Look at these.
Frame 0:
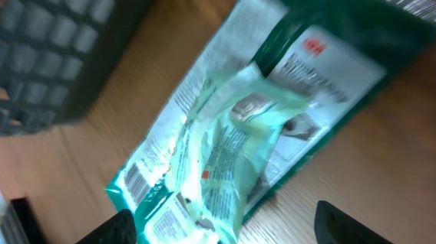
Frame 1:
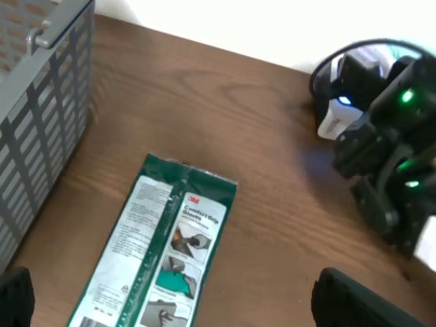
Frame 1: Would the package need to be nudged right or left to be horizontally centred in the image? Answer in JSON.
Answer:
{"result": "right"}
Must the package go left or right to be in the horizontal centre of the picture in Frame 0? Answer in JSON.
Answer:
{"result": "left"}
